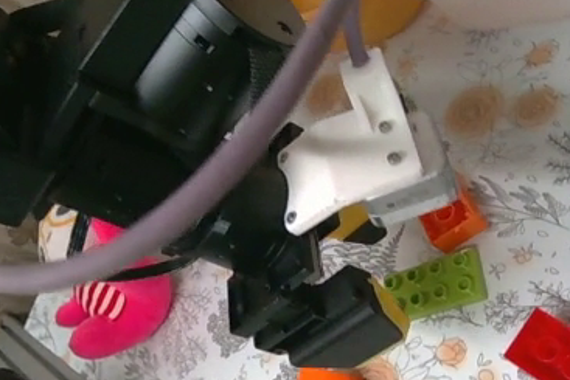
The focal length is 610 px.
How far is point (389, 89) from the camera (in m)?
0.267
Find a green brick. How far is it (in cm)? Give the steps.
Pixel: (446, 284)
Opposite edges: (429, 262), (445, 309)
Apparent span = √((445 − 429)² + (309 − 262)²) = 50 px
True span ≈ 3.1 cm
Distance = focal length × true span / apparent span = 610 × 3.1 / 50 = 37.8 cm
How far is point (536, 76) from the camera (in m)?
0.383
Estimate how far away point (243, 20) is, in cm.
19.8
